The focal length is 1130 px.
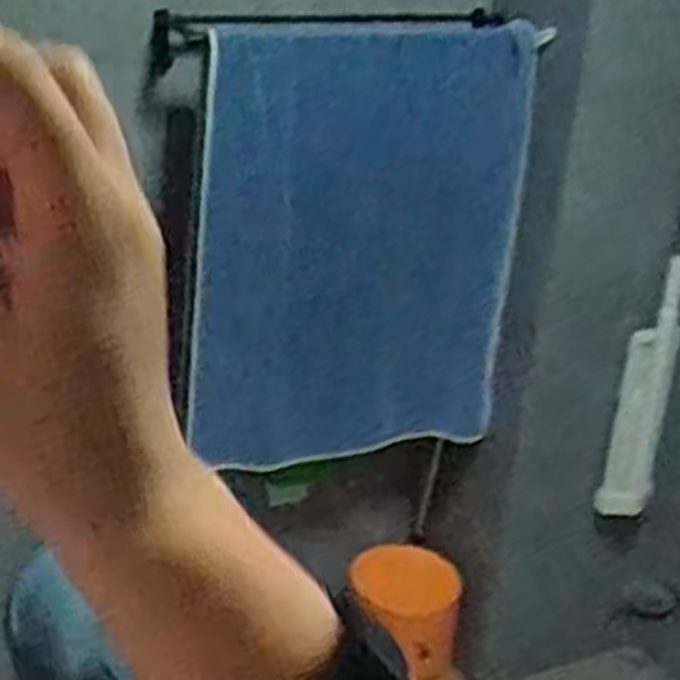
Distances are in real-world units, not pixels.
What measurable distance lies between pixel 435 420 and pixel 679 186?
590mm

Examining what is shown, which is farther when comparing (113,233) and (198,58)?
(198,58)

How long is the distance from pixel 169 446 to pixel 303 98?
1.441 metres

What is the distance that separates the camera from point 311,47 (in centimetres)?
162.7

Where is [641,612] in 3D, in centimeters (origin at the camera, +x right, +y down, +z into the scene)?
(58.1, 52.7, 221.4)

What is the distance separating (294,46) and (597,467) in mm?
1008

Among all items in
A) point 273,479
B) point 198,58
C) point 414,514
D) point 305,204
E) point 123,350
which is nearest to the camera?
point 123,350

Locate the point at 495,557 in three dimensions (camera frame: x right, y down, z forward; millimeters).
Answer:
(317, 446, 2331)

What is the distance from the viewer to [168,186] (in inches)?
68.60

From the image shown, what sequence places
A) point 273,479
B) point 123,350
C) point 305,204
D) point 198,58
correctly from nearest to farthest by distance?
point 123,350
point 198,58
point 305,204
point 273,479

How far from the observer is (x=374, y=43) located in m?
1.799

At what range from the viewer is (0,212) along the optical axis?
26.5cm

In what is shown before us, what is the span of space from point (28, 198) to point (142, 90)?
1492 millimetres

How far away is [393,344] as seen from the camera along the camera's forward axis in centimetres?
201.8

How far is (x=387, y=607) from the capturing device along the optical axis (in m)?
2.058

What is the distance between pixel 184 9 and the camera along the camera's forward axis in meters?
1.668

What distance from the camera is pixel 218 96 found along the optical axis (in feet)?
5.198

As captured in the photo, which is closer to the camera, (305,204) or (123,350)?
(123,350)

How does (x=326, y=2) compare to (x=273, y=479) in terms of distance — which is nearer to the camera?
(x=326, y=2)

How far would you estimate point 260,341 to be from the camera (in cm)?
183.7

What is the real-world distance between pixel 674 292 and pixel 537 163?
33.9 centimetres

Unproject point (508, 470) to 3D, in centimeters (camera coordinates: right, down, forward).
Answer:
(31.7, 24.6, 214.6)

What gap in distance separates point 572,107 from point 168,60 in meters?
0.641
